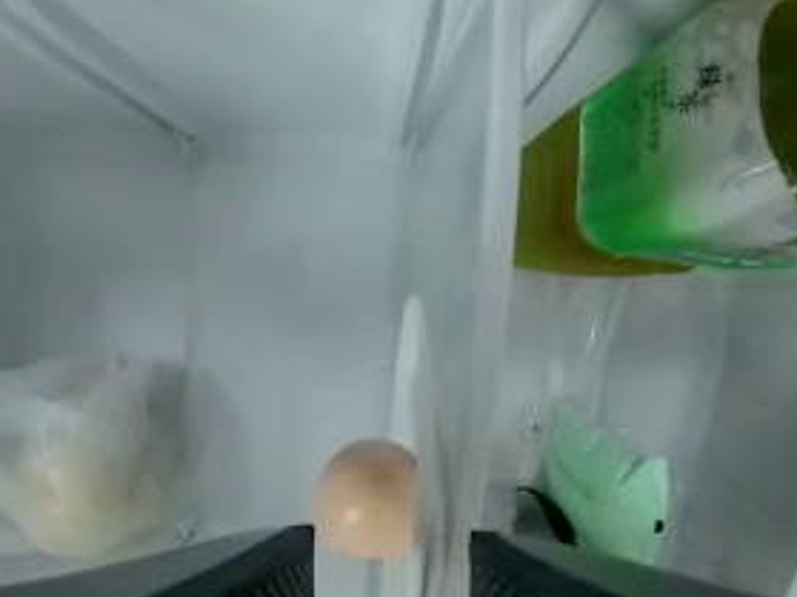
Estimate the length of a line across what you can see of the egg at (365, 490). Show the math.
Real size ~ 3.6 cm
Edge pixels: (365, 441), (365, 558)
Size in the image = 558 - 441 = 117 px
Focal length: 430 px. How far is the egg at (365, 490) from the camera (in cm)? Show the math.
Distance from the camera = focal length * real size / size in the image = 430 * 3.6 / 117 = 13.2 cm
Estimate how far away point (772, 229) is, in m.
0.105
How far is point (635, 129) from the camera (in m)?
0.145
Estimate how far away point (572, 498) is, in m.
0.318
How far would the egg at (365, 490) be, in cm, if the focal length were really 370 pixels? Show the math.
Distance from the camera = focal length * real size / size in the image = 370 * 3.6 / 117 = 11.4 cm
